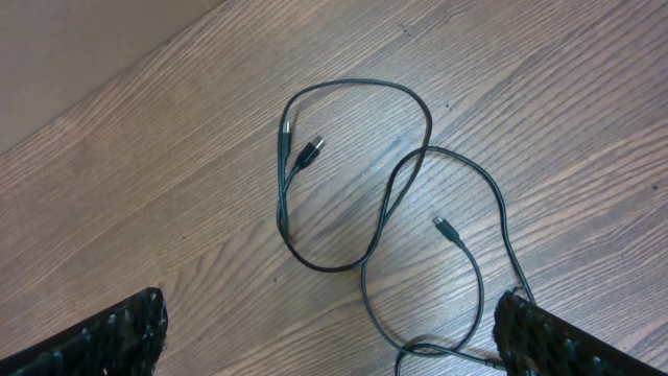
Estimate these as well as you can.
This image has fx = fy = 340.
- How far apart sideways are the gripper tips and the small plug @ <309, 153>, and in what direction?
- 28 mm left.
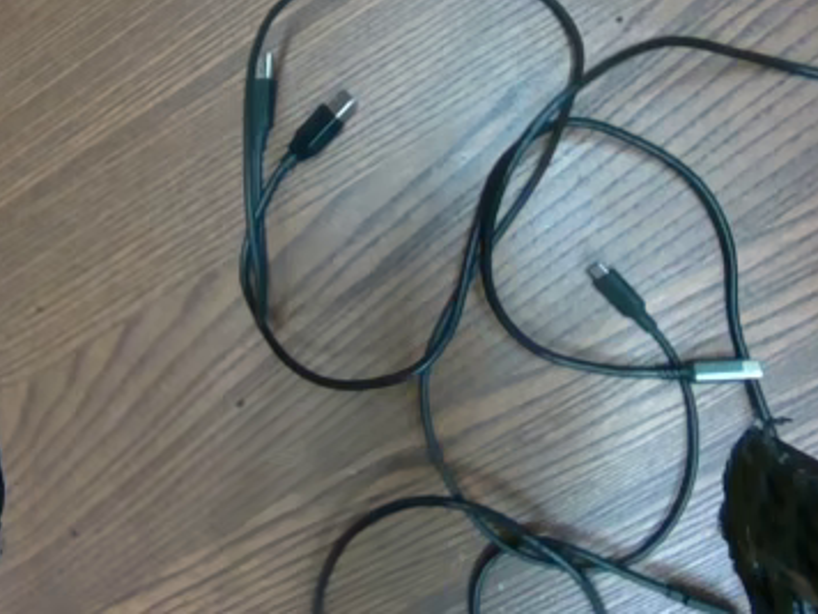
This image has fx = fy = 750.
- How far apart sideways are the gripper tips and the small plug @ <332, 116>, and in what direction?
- 20 mm left.
